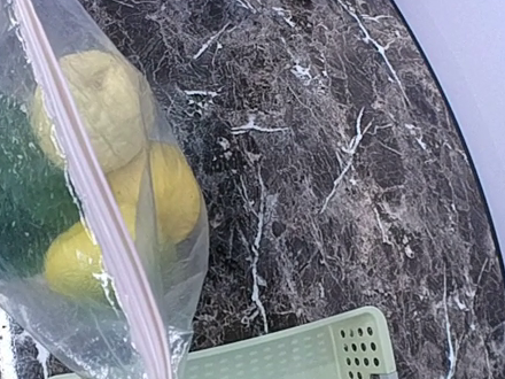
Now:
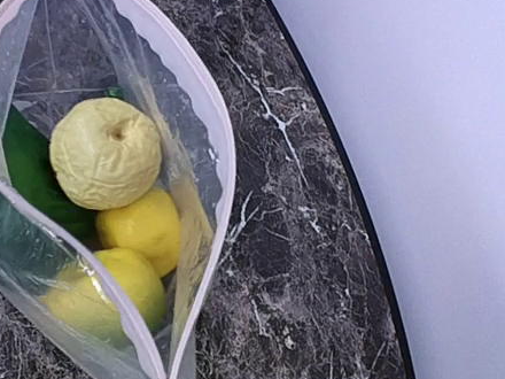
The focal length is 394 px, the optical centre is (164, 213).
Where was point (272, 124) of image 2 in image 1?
[372, 48]
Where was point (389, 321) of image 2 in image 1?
[490, 238]
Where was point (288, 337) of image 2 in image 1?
[407, 245]
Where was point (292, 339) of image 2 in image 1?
[410, 248]
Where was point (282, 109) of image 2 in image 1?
[379, 35]
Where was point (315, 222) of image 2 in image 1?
[420, 139]
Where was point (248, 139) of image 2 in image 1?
[353, 60]
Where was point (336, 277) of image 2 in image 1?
[443, 192]
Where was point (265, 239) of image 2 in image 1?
[380, 152]
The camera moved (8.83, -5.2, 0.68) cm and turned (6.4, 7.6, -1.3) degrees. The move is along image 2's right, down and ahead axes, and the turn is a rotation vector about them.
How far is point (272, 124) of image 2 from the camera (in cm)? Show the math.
Match in image 1: (372, 48)
Lens distortion: too large to triangulate
Depth by eye ~ 55.1 cm
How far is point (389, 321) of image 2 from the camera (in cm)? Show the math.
Match in image 1: (490, 238)
Lens distortion: too large to triangulate
Depth by eye ~ 46.0 cm
